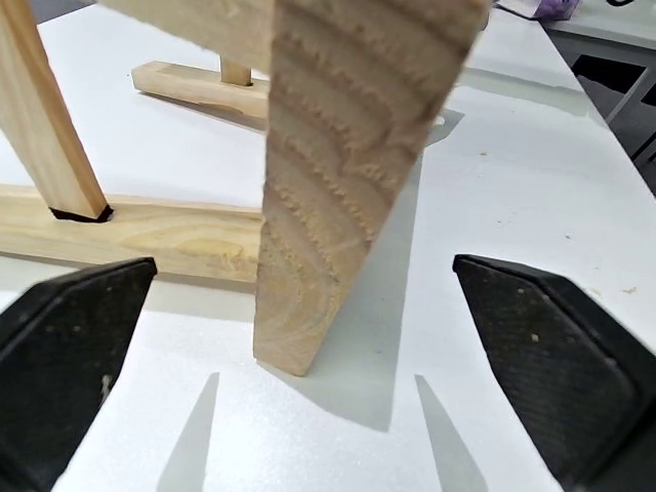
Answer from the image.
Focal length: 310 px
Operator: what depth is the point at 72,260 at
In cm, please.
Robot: 16.1 cm.
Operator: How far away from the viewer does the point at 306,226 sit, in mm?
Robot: 80 mm.
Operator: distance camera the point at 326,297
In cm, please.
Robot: 9.6 cm.
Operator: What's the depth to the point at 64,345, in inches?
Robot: 2.5 in.
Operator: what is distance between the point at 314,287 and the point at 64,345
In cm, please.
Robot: 6.0 cm.
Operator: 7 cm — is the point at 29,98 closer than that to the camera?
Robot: No.
